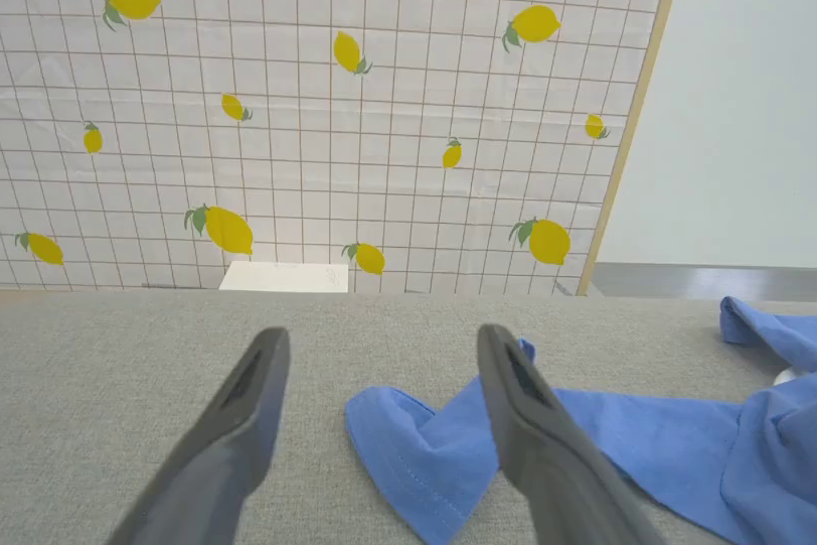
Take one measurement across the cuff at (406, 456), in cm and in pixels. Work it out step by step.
Actual span ≈ 8.4 cm
Endpoints: (372, 388), (449, 542)
Apparent span = √((449 - 372)² + (542 - 388)²) = 172 px
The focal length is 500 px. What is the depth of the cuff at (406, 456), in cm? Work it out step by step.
Depth = focal length × actual span / apparent span = 500 × 8.4 / 172 = 24.4 cm
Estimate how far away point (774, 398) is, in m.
0.27
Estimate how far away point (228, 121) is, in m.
0.82
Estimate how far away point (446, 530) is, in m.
0.21
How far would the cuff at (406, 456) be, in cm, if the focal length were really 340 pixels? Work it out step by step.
Depth = focal length × actual span / apparent span = 340 × 8.4 / 172 = 16.6 cm
